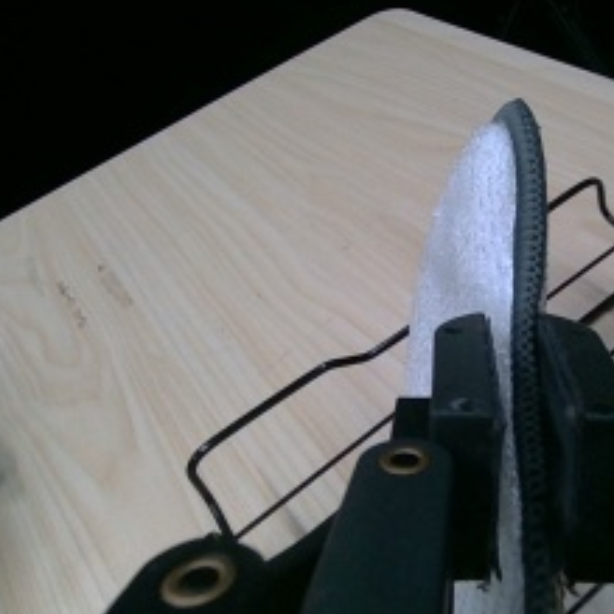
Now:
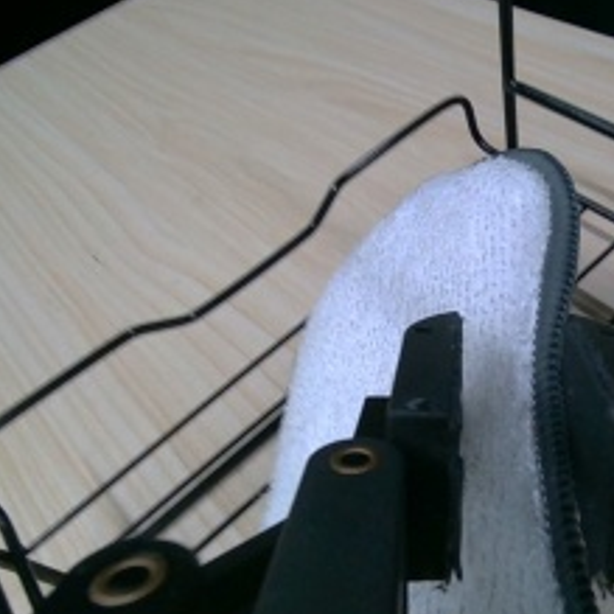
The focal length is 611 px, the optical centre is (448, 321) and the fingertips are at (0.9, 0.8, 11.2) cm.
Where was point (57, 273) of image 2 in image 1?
[227, 305]
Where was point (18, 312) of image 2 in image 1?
[196, 337]
